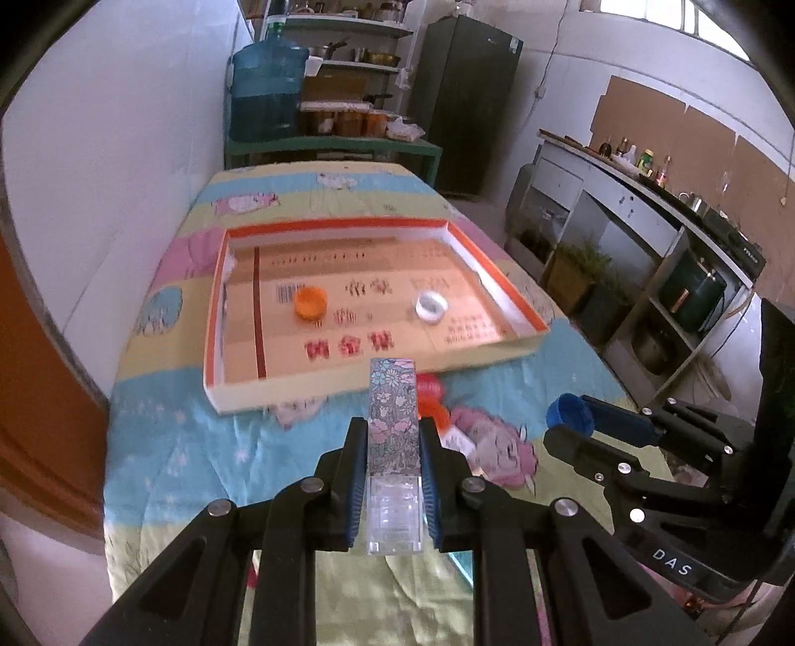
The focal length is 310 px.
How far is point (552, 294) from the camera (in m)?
1.357
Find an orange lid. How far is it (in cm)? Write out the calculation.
Position in the image: (310, 301)
Edge pixels: (293, 303), (327, 303)
Size in the image = 327 - 293 = 34 px
Physical size: about 3.0 cm
Depth = focal length * physical size / size in the image = 310 * 3.0 / 34 = 27.4 cm
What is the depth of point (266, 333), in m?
0.244
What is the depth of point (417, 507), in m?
0.100
